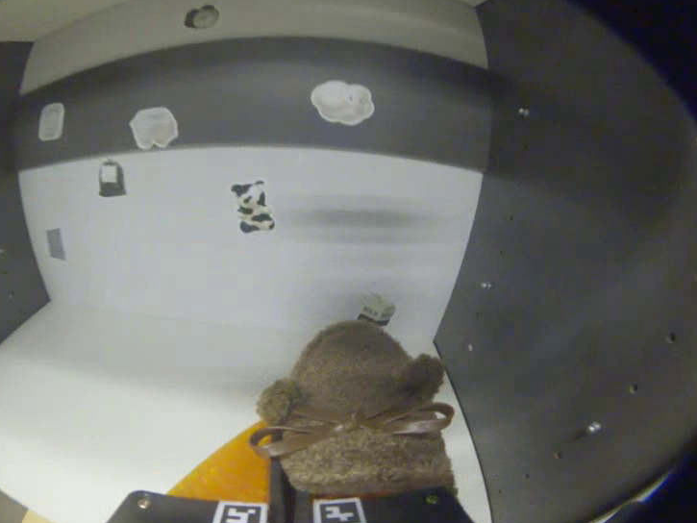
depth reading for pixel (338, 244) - 10.9 inches
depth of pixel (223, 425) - 7.5 inches
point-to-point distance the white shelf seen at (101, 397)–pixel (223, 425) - 4.6 inches
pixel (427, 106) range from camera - 8.8 inches
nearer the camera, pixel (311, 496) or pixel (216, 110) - pixel (311, 496)
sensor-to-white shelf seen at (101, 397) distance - 6.8 inches
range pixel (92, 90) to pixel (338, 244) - 12.0 inches
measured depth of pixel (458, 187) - 10.1 inches
